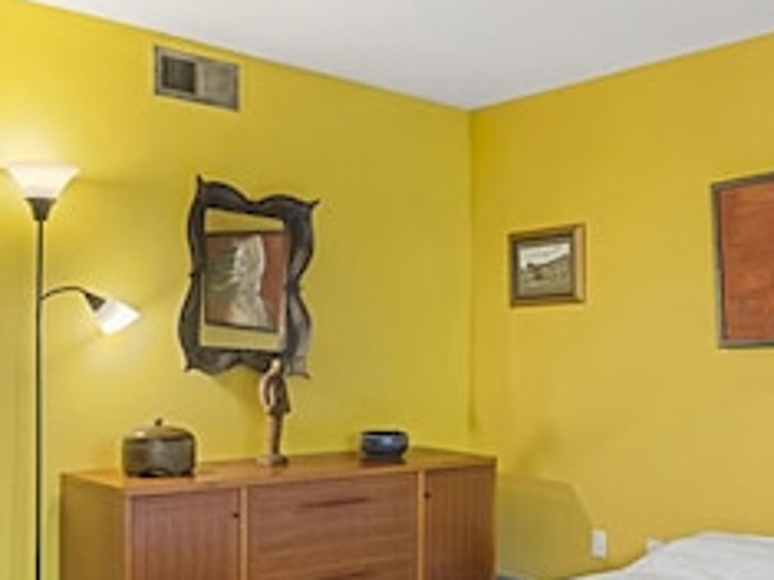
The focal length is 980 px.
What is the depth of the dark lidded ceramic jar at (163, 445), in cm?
363.7
